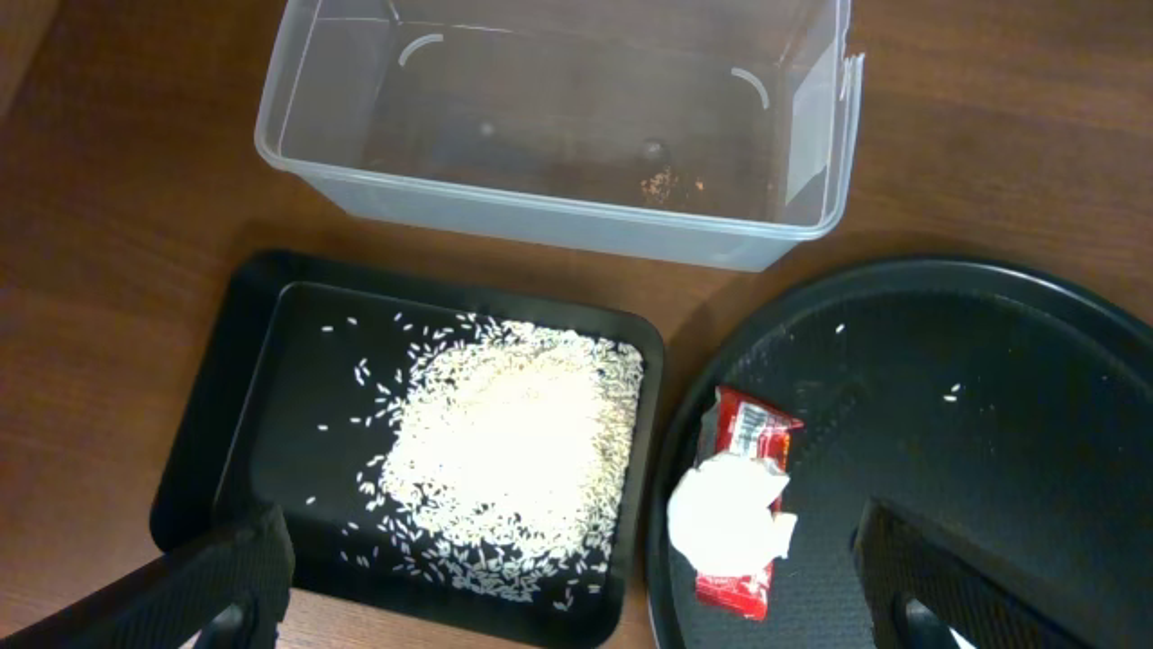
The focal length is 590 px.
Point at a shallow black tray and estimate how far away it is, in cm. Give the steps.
Position in the image: (254, 457)
Edge pixels: (189, 400), (639, 490)
Apparent size = √((639 - 189)² + (490 - 400)²) = 459 px
Real size ≈ 27.1 cm
Distance = focal length × real size / apparent size = 590 × 27.1 / 459 = 34.8 cm
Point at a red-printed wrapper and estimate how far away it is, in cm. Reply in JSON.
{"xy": [746, 429], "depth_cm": 32.7}
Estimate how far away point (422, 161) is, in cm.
41.6
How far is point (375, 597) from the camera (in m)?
0.335
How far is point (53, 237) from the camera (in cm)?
41.3
